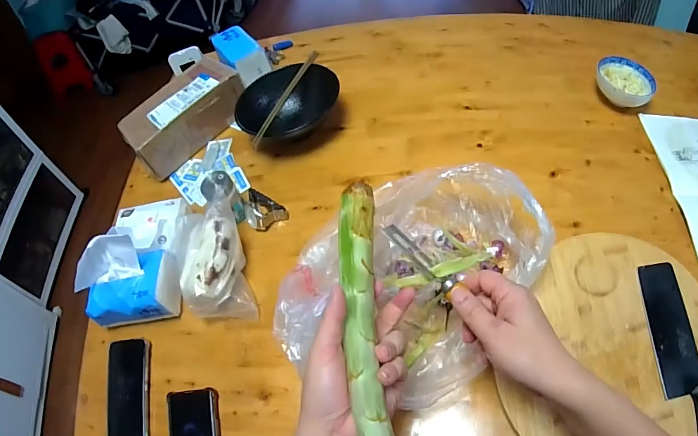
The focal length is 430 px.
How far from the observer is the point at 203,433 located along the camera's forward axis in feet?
1.561

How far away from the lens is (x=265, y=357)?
1.742 ft

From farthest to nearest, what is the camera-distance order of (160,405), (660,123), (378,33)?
(378,33) → (660,123) → (160,405)

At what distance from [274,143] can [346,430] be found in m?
0.513

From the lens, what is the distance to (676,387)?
0.377 metres

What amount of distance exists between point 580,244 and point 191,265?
0.519 m

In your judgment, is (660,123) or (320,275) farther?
(660,123)

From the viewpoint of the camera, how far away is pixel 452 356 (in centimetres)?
45.8

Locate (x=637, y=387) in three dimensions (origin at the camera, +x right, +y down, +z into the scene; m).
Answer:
(0.339, 0.192, 0.398)

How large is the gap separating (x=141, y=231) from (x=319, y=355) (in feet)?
1.354

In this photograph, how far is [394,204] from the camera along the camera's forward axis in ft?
1.783

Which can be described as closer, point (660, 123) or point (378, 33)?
point (660, 123)

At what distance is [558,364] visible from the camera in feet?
1.019

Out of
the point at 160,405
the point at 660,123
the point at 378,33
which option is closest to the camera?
the point at 160,405

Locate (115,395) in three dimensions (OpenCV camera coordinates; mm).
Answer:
(-352, 243, 530)

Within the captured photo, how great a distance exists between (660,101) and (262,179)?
0.735 m

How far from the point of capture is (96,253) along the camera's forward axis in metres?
0.526

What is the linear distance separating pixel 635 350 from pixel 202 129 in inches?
30.04

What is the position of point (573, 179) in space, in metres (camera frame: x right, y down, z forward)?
(0.333, -0.068, 0.588)

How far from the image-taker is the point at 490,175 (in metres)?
0.490

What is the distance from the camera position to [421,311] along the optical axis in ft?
1.684

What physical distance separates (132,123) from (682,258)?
93.1 cm
